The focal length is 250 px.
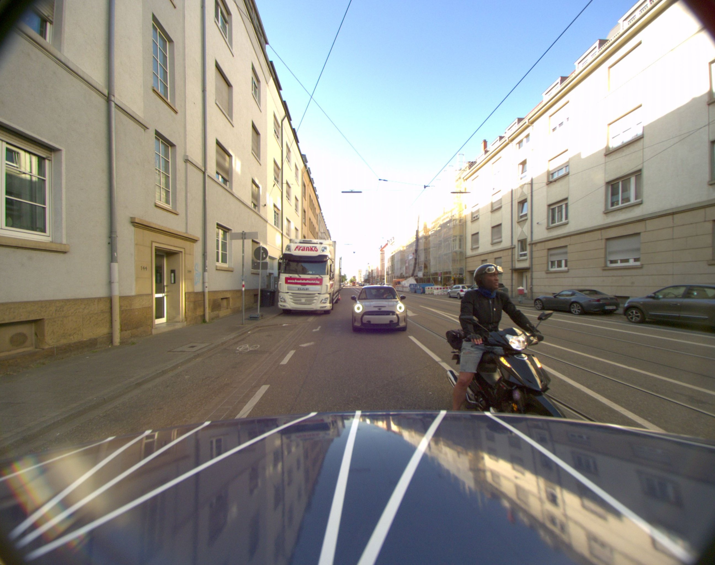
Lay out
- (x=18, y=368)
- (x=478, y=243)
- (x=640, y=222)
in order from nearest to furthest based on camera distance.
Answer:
(x=18, y=368)
(x=640, y=222)
(x=478, y=243)

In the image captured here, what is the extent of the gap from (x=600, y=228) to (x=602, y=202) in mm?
1537

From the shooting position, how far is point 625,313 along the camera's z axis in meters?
9.96

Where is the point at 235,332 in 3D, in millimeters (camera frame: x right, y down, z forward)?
(-3893, 1501, 7939)

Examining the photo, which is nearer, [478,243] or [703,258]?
[703,258]

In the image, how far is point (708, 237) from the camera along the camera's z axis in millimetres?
10270

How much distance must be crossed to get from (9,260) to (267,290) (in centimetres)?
1142

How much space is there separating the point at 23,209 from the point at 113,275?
5.48 ft

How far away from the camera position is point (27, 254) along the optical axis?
4078 millimetres

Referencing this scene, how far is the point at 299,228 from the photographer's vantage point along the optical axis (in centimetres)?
2746

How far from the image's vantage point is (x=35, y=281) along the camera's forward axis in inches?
166

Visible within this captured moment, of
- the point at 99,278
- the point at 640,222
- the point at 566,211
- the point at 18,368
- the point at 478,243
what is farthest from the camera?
the point at 478,243

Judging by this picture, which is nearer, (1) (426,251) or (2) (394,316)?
(2) (394,316)

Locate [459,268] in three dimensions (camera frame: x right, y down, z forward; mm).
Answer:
(12437, -2075, 30946)

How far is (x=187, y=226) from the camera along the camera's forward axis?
8.29 metres

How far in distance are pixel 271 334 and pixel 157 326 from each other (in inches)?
129

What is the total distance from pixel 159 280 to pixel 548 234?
23.0 meters

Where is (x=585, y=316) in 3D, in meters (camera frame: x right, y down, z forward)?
(11.02, 1.50, 12.23)

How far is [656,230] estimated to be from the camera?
39.4 feet

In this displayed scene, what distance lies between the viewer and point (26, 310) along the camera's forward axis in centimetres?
413

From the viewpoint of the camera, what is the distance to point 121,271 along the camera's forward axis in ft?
19.2

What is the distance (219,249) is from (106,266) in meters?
5.38

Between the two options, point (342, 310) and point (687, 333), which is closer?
point (687, 333)
